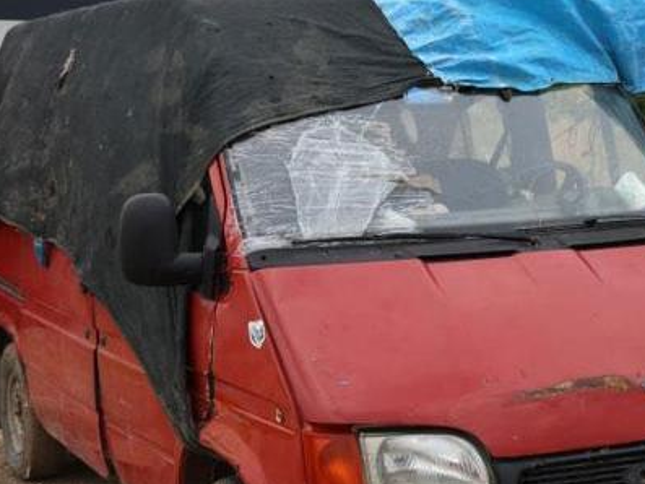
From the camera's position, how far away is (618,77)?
202 inches

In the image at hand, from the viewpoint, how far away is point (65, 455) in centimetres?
686

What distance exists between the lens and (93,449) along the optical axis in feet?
18.4

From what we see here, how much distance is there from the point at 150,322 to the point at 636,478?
1824mm

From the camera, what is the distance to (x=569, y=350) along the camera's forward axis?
381 cm

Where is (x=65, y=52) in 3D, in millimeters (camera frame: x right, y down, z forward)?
(-1173, -866, 6072)

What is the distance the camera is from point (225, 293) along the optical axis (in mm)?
4165

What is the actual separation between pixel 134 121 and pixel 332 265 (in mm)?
1307

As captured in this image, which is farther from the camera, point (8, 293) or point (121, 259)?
point (8, 293)

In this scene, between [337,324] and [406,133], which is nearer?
[337,324]

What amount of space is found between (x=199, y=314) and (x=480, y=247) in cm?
95

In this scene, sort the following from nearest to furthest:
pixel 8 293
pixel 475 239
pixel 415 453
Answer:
1. pixel 415 453
2. pixel 475 239
3. pixel 8 293

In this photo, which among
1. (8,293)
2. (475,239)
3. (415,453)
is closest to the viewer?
(415,453)

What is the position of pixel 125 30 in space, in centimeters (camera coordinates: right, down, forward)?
(-80, -86, 537)

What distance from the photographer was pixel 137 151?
4887 millimetres

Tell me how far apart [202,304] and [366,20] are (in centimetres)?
129

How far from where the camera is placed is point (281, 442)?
3733mm

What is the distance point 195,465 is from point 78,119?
176cm

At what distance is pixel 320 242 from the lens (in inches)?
165

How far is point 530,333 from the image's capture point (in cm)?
384

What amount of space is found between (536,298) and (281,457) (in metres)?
0.93

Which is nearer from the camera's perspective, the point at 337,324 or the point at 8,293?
the point at 337,324

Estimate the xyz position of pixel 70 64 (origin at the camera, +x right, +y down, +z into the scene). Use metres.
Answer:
(-1.12, -0.79, 5.91)
